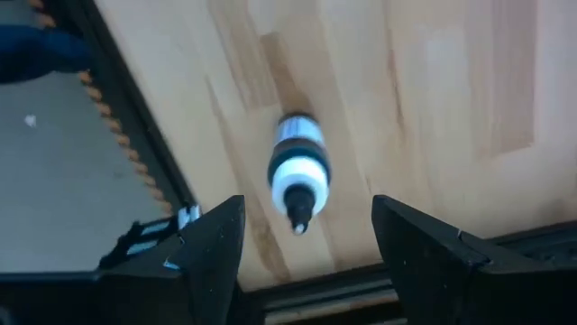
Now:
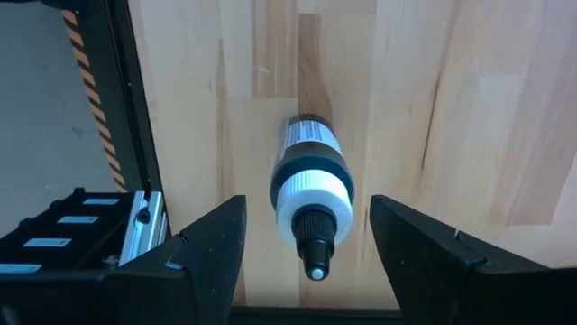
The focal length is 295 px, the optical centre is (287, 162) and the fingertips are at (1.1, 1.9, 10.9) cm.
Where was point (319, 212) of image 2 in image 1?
[300, 188]
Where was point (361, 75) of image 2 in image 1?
[324, 69]
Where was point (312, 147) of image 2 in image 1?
[291, 142]
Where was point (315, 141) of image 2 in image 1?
[292, 137]
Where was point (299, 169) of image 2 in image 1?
[283, 160]
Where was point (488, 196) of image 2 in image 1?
[468, 137]
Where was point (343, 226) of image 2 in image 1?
[322, 195]
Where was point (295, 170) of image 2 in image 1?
[280, 162]
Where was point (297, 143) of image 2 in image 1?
[280, 141]
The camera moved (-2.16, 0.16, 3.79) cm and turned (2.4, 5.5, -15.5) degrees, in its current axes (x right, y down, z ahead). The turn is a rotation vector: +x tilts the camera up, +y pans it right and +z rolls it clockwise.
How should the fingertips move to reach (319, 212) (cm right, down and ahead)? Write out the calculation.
In image 1: (300, 188)
Lens distortion: small
Without the rotation = (300, 188) rotated by (-2.4, -5.5, 15.5) degrees = (263, 199)
Parallax in x = 263 - 319 = -56 px
Pixels from centre = 263 - 287 = -24 px
Depth = (focal length × move right - pixels from centre × move ahead) / parallax = (295 × (-2.16) - (-24) × 3.79) / (-56) = (-637.2 - (-90.96)) / (-56) = -546.24 / (-56) = 9.8 cm
Right of the camera = (x - centre x) × depth / focal length = (319 - 287) × 9.8 / 295 = 1.1 cm
Down from the camera = (y - centre y) × depth / focal length = (212 - 162) × 9.8 / 295 = 1.7 cm
Offset = (right, down, depth) - fingertips = (1.1, 1.7, 9.8) - (1.1, 1.9, 10.9) = (0.0, -0.2, -1.1) cm
Is that point where the fingertips would close? yes
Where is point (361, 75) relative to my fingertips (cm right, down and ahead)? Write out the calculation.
In image 1: (324, 69)
Lens distortion: small
Without the rotation = (324, 69) rotated by (-2.4, -5.5, 15.5) degrees = (317, 92)
Parallax in x = 317 - 361 = -44 px
Pixels from centre = 317 - 287 = 30 px
Depth = (focal length × move right - pixels from centre × move ahead) / parallax = (295 × (-2.16) - 30 × 3.79) / (-44) = (-637.2 - 113.7) / (-44) = -750.9 / (-44) = 17.1 cm
Right of the camera = (x - centre x) × depth / focal length = (361 - 287) × 17.1 / 295 = 4.3 cm
Down from the camera = (y - centre y) × depth / focal length = (75 - 162) × 17.1 / 295 = -5.0 cm
Offset = (right, down, depth) - fingertips = (4.3, -5.0, 17.1) - (1.1, 1.9, 10.9) = (3.2, -6.9, 6.2) cm
Is that point where the fingertips would close? no
